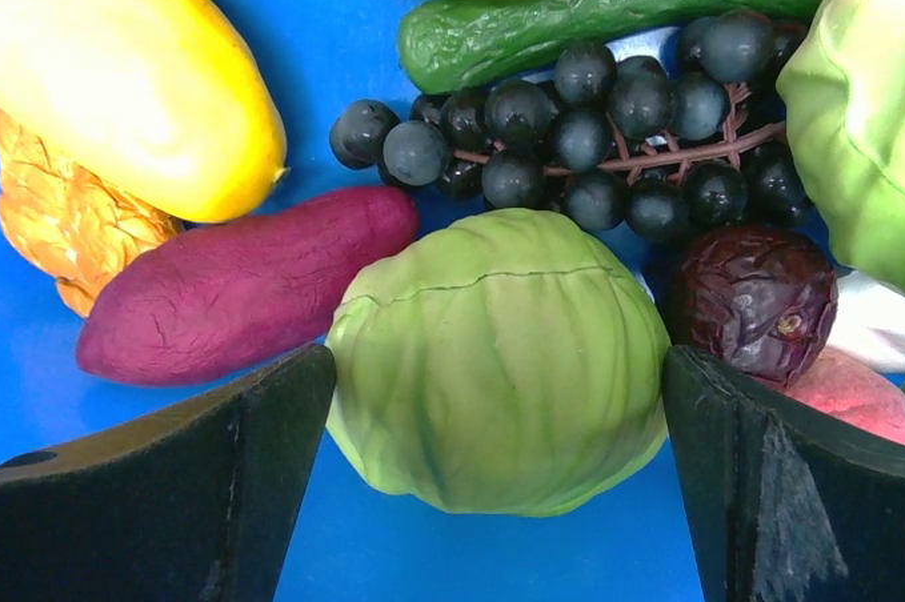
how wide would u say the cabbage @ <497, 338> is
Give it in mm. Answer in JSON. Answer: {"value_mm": 80}
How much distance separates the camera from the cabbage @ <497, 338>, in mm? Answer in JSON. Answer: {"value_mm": 127}
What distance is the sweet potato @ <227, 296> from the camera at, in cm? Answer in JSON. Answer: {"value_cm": 17.0}
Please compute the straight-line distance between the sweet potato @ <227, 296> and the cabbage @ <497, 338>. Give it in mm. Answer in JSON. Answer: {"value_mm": 94}
